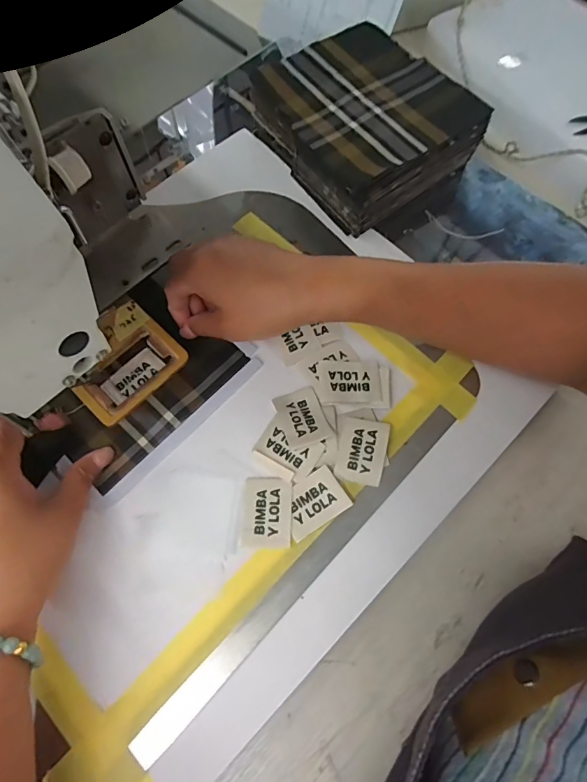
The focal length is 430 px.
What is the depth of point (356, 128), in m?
0.374
